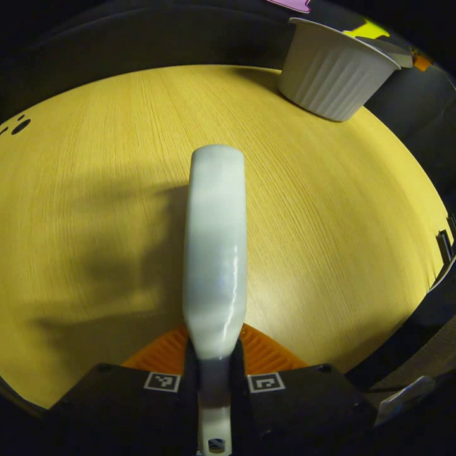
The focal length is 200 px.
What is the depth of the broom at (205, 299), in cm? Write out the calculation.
Actual size ≈ 3.3 cm
Opposite edges: (183, 299), (246, 301)
Apparent size = √((246 − 183)² + (301 − 299)²) = 63 px
Distance from the camera = focal length × actual size ÷ apparent size = 200 × 3.3 ÷ 63 = 10.5 cm
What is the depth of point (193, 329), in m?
0.096
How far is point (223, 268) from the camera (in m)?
0.102
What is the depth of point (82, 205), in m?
0.168
